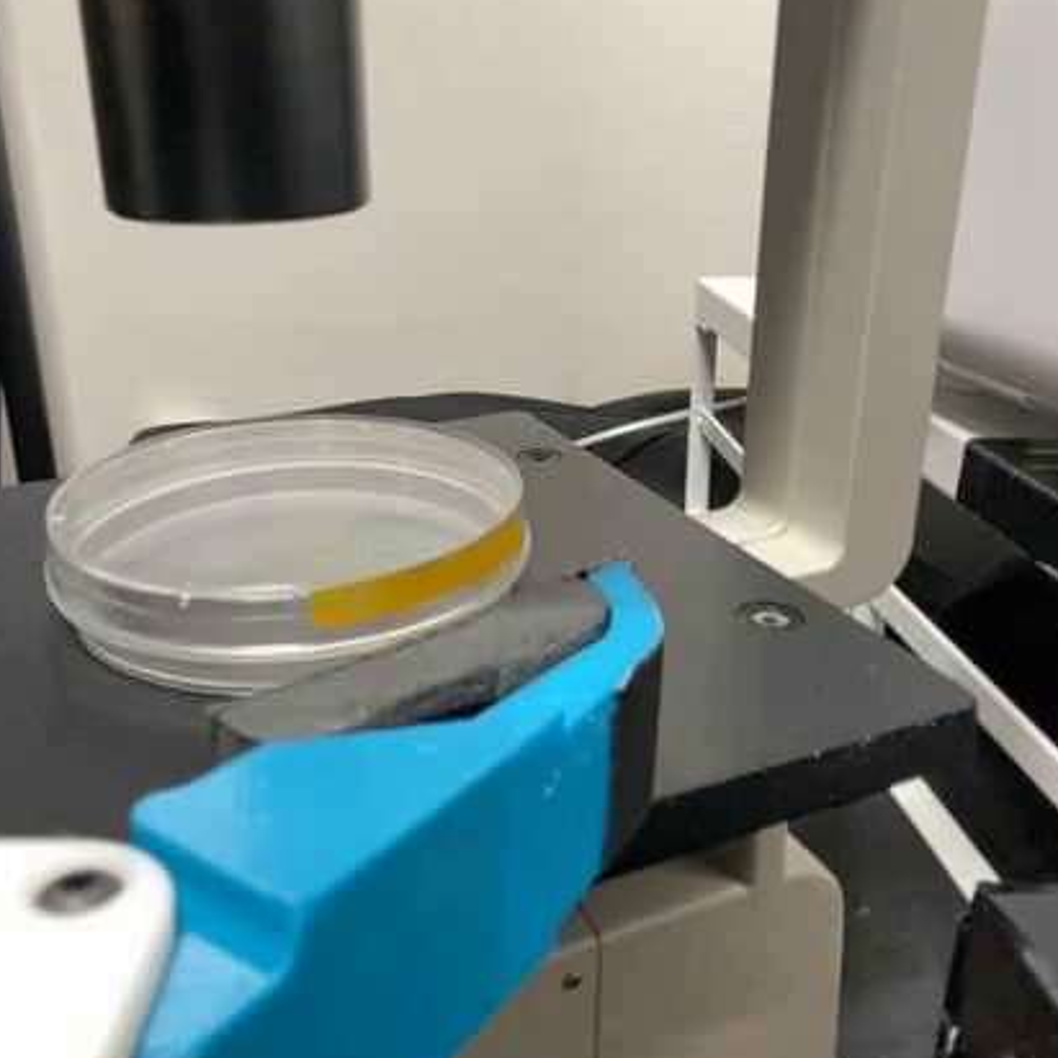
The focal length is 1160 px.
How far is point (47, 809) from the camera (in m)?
0.16
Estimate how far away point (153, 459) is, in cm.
22.5
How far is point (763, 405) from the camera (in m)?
0.27
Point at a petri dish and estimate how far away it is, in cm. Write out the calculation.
Pixel: (235, 557)
Endpoints: (46, 587), (520, 516)
Size in pixels = √((520 − 46)² + (587 − 516)²) = 479 px
Physical size ≈ 8.4 cm
Depth = focal length × physical size / size in pixels = 1160 × 8.4 / 479 = 20.3 cm
